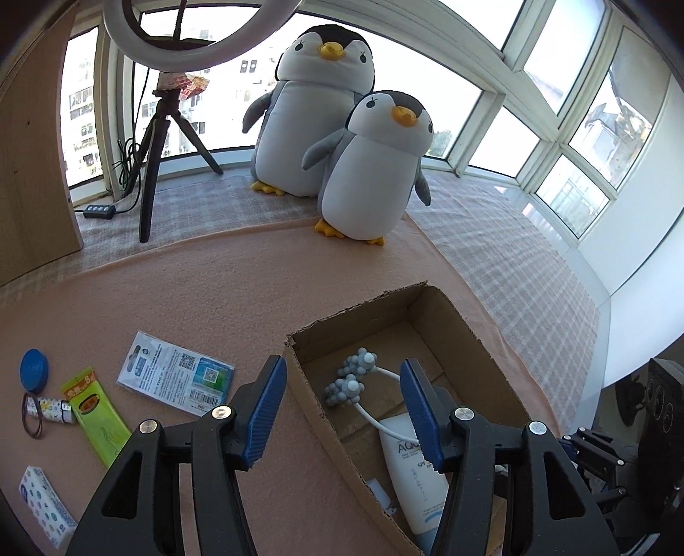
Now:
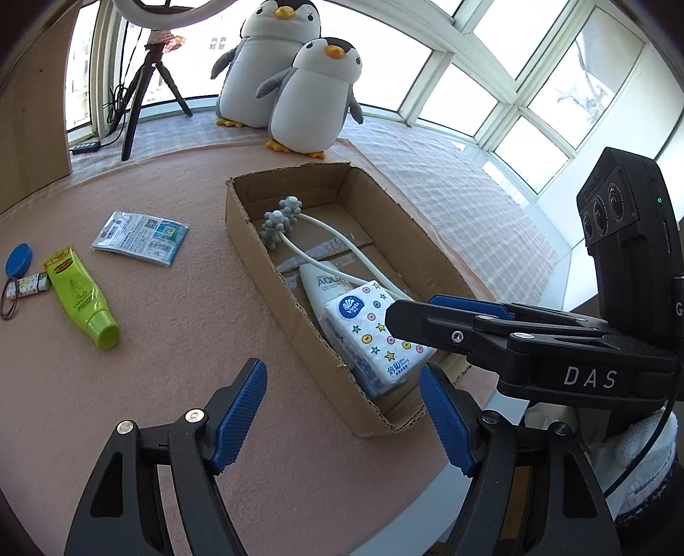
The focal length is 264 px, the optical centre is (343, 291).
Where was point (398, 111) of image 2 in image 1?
[446, 160]
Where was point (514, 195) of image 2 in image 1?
[557, 244]
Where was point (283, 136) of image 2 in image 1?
[337, 221]
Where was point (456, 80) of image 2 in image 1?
[505, 122]
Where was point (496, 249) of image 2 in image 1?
[550, 334]
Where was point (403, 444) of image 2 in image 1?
out of view
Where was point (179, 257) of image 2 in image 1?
hidden
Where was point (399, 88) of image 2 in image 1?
[448, 134]
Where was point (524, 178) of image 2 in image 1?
[564, 220]
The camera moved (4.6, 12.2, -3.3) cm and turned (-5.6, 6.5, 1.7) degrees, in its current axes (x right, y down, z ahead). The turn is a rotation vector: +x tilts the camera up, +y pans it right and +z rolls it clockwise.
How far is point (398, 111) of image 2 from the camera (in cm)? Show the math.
In image 1: (446, 160)
Lens distortion: too large to triangulate
Estimated depth ≈ 76.5 cm
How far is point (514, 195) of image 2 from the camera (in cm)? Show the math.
In image 1: (557, 244)
Lens distortion: too large to triangulate
Estimated depth ≈ 87.1 cm
